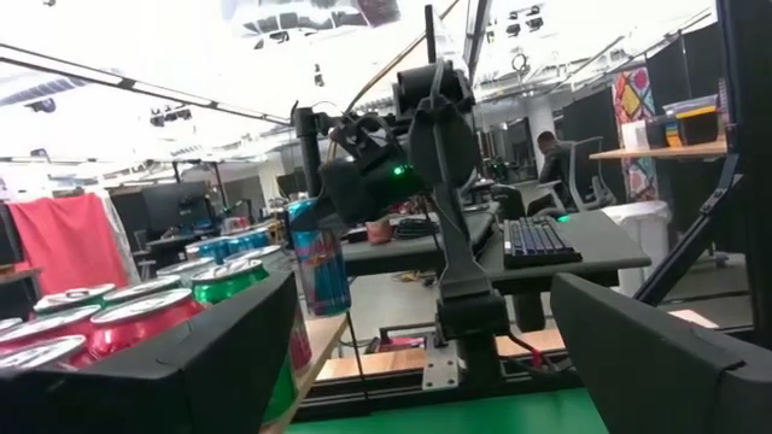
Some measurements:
The lateral offset of the green can at pixel (76, 297) from the gripper fingertips is 26.6 centimeters to the left.
I need to move sideways to line up with the red Coca-Cola can at pixel (65, 323), and the move is 20.2 centimeters to the left.
In the wrist camera image, the vertical offset of the red Coca-Cola can at pixel (65, 323) from the gripper's pointing line is 8.0 centimeters down.
In the gripper frame, the vertical correction needed to align with the green can at pixel (76, 297) is 11.1 centimeters down.
The green can at pixel (76, 297) lies at roughly 31.5 centimeters from the camera.
Ignoring sideways offset, the red Coca-Cola can at pixel (65, 323) is ahead of the fingertips along the approach axis by 9.6 centimeters.
